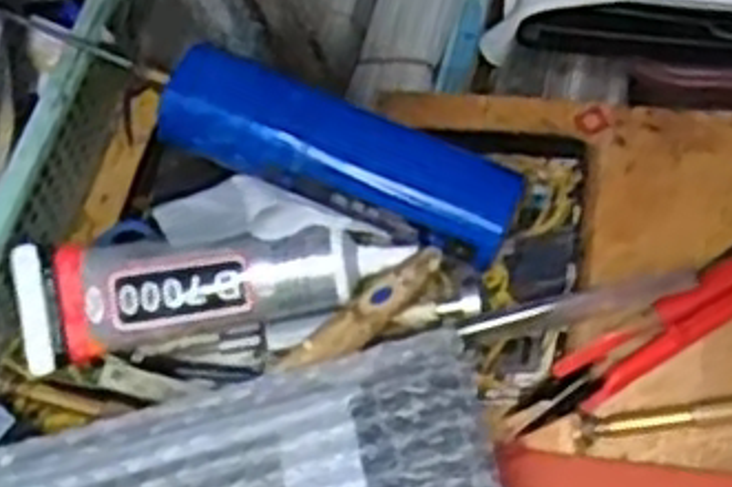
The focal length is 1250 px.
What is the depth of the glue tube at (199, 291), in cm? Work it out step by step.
Edge pixels: (12, 291), (382, 268)
Real span ≈ 13.5 cm
Span in pixels = √((382 - 12)² + (291 - 268)²) = 371 px
Distance from the camera = focal length × real span / span in pixels = 1250 × 13.5 / 371 = 45.5 cm
